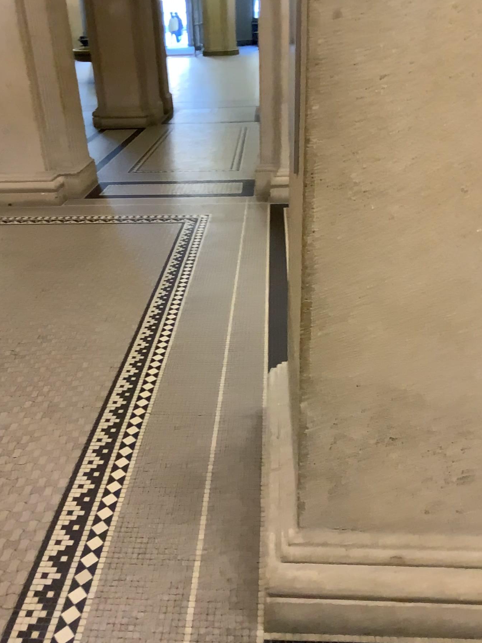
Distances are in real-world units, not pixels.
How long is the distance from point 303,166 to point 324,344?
394 millimetres

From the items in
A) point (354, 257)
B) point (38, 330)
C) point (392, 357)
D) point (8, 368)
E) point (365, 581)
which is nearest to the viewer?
point (354, 257)

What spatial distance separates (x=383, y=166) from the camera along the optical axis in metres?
1.08

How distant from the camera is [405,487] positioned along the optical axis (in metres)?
1.46

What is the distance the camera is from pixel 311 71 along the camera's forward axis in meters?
1.02

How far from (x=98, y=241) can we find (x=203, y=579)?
3.14 metres

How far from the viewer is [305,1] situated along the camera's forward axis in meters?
1.00

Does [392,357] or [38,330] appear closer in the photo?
[392,357]

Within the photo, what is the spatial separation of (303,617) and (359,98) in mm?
1325

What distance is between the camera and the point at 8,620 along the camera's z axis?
1.63m

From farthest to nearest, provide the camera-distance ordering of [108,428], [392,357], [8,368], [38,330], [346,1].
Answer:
[38,330] > [8,368] > [108,428] > [392,357] > [346,1]

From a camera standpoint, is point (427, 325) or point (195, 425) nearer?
point (427, 325)

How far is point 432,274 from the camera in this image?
1.18 meters

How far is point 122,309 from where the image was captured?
3345 millimetres

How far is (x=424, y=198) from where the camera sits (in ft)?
3.62

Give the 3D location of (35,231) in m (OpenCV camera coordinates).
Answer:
(-1.68, -0.74, 4.65)

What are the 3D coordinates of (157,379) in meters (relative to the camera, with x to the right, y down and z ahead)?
(-0.39, 0.27, 2.69)

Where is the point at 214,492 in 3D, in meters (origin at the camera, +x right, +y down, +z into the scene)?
(-0.10, 0.61, 2.04)

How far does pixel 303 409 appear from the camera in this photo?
1.36 metres

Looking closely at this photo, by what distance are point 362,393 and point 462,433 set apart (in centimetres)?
27

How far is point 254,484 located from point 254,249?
7.49 feet

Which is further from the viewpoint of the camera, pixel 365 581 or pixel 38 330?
pixel 38 330

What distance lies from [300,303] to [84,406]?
1.57 metres
